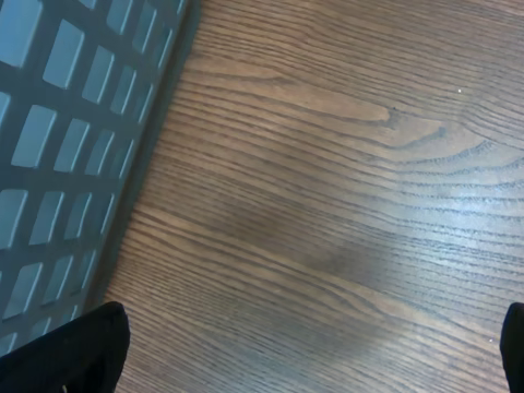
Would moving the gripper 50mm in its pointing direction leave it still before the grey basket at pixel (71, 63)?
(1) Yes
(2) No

1

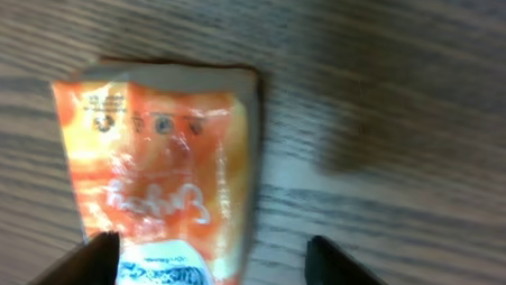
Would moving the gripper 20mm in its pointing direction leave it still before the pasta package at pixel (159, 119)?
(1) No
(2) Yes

1

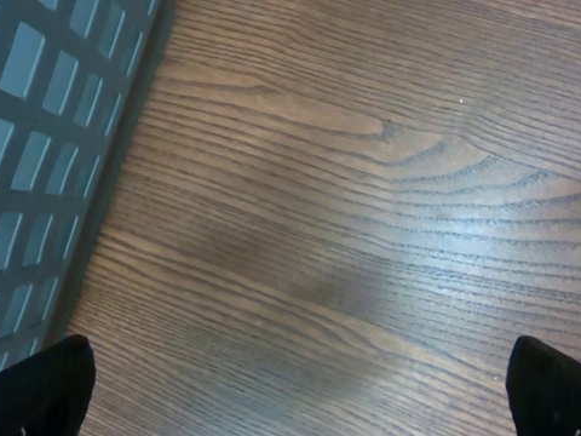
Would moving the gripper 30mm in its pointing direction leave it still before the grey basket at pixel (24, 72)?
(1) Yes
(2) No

1

